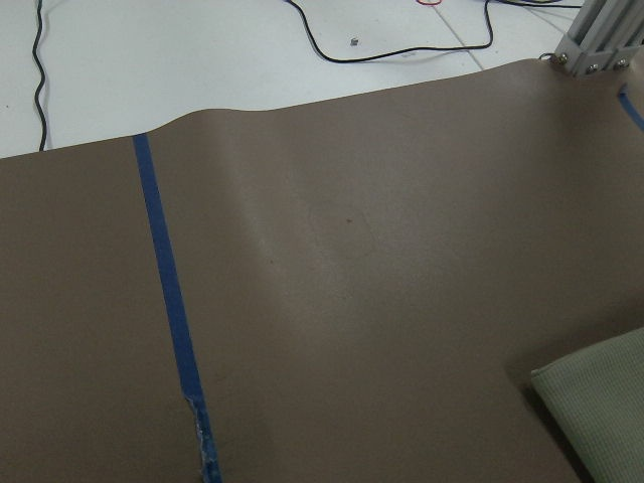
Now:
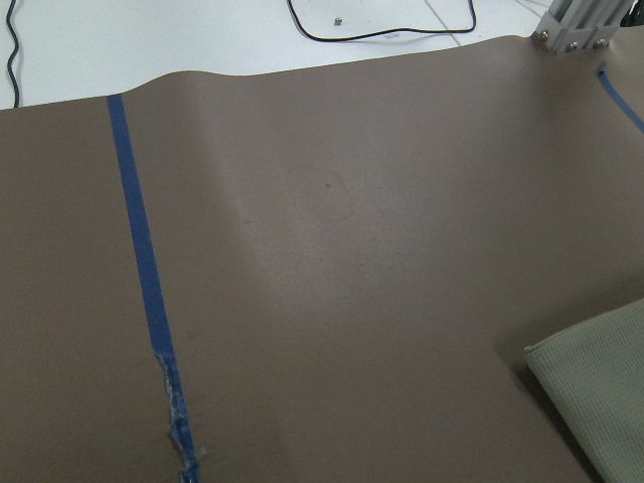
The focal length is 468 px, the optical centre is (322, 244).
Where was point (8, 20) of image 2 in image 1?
[34, 51]
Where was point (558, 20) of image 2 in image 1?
[578, 43]
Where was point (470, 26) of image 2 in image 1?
[487, 42]
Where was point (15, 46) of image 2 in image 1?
[41, 78]
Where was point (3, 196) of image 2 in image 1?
[37, 241]
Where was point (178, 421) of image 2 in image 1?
[209, 465]
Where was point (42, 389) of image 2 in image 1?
[79, 434]
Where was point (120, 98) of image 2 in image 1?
[145, 138]
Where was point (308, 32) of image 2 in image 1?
[325, 54]
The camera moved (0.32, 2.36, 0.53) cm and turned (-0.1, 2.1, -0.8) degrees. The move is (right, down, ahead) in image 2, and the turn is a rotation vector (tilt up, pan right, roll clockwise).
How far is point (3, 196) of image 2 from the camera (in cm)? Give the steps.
Same point in image 1: (37, 241)
Lens distortion: small
With the camera's turn undone = (37, 241) rotated by (0.1, -2.1, 0.8) degrees = (13, 236)
Parallax in y = 236 − 196 = 40 px
Pixels from centre = 236 − 244 = -8 px
Depth = (focal length × move down − pixels from centre × move ahead) ÷ parallax = (468 × 2.36 − (-8) × 0.53) ÷ 40 = (1104.48 − (-4.24)) ÷ 40 = 1108.72 ÷ 40 = 27.7 cm
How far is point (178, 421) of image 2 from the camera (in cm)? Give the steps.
Same point in image 1: (209, 465)
Lens distortion: small
With the camera's turn undone = (209, 465) rotated by (0.1, -2.1, 0.8) degrees = (188, 464)
Parallax in y = 464 − 421 = 43 px
Pixels from centre = 464 − 244 = 220 px
Depth = (focal length × move down − pixels from centre × move ahead) ÷ parallax = (468 × 2.36 − 220 × 0.53) ÷ 43 = (1104.48 − 116.6) ÷ 43 = 987.88 ÷ 43 = 23.0 cm
